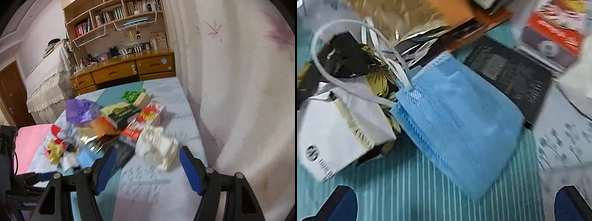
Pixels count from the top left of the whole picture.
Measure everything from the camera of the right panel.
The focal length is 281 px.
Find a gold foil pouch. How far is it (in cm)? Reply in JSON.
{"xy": [391, 4], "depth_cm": 18.3}
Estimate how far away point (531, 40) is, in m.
0.22
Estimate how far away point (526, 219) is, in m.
0.17
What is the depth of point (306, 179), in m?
0.15
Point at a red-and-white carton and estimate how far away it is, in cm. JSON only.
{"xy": [558, 13], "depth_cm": 22.2}
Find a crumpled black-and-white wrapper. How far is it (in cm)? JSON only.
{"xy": [338, 122], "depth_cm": 12.7}
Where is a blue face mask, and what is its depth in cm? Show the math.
Location: (458, 122)
Opposite edges: (427, 158), (493, 86)
Size in the image = √((493 − 427)² + (158 − 86)²) = 98 px
True size ≈ 5.9 cm
Distance = focal length × true size ÷ size in the image = 281 × 5.9 ÷ 98 = 16.9 cm
